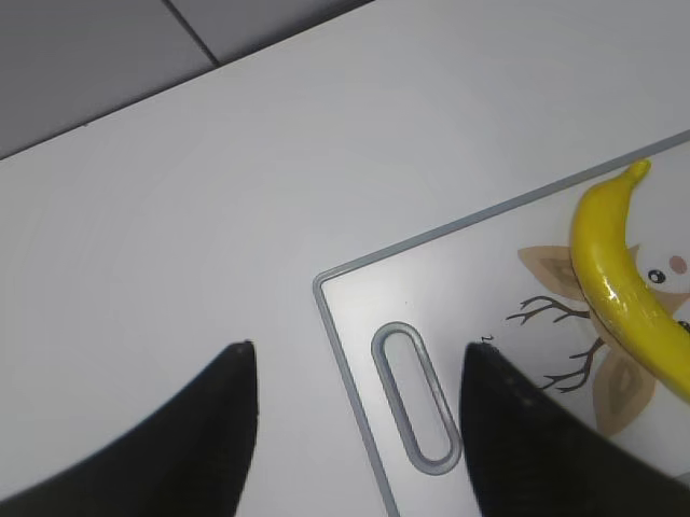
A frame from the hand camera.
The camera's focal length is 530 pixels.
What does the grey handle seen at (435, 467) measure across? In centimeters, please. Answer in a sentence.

The grey handle seen at (435, 467) is roughly 3.9 centimeters across.

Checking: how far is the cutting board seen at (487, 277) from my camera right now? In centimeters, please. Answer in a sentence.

From the viewpoint of this photo, the cutting board seen at (487, 277) is 39.5 centimeters away.

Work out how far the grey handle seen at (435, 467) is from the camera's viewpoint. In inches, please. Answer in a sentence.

In this image, the depth of the grey handle seen at (435, 467) is roughly 14.8 inches.

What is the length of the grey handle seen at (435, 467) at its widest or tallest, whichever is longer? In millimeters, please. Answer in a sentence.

The object referred to as the grey handle seen at (435, 467) is roughly 110 millimeters long.

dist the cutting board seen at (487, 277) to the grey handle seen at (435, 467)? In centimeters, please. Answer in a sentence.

The segment joining the cutting board seen at (487, 277) and the grey handle seen at (435, 467) has a length of 14.1 centimeters.

